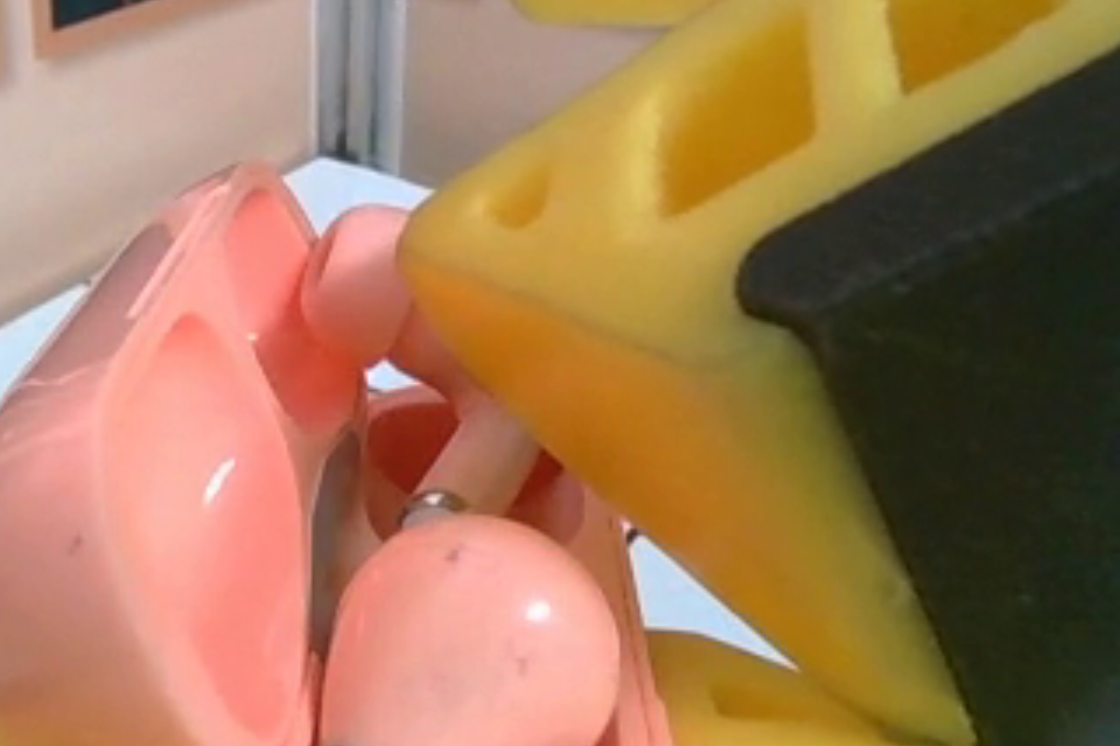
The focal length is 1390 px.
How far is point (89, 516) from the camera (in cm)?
6.5
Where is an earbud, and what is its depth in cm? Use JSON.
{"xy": [470, 684], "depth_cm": 7.0}
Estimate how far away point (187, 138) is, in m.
0.76
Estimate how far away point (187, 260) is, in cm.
8.4
